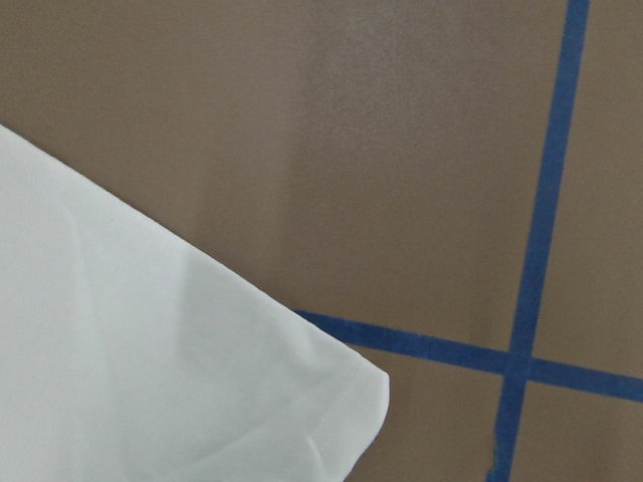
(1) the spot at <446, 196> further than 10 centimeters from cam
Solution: Yes
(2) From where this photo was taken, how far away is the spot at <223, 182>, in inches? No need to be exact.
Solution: About 8 inches
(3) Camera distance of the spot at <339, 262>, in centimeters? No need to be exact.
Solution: About 20 centimeters
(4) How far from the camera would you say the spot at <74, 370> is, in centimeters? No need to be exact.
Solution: About 20 centimeters
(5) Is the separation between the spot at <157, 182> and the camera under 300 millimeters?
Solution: Yes
